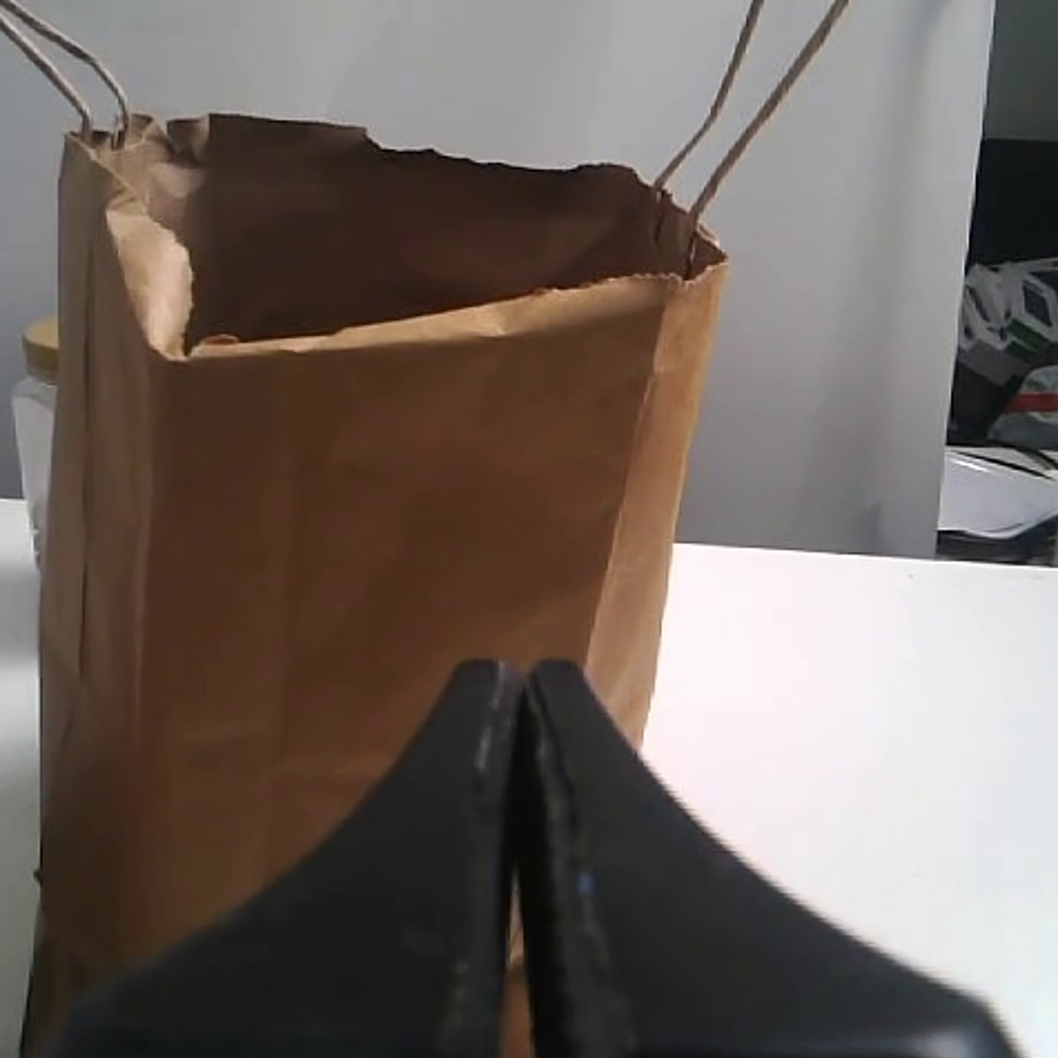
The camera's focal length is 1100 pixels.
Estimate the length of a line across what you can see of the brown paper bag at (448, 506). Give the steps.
Actual span ≈ 16.8 cm
Edge pixels: (49, 518), (679, 500)
Apparent span = √((679 − 49)² + (518 − 500)²) = 630 px
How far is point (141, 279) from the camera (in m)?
0.238
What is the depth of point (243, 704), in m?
0.262
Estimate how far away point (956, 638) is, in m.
0.608
